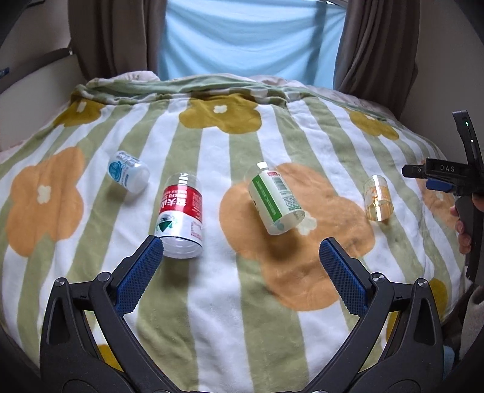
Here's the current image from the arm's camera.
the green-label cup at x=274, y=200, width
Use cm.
5.8 cm
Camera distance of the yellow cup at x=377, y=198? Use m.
0.287 m
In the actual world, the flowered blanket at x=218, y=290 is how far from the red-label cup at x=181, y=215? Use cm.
10.9 cm
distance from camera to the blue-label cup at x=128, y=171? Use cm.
28.8 cm
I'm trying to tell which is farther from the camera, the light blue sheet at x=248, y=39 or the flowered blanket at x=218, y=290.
The light blue sheet
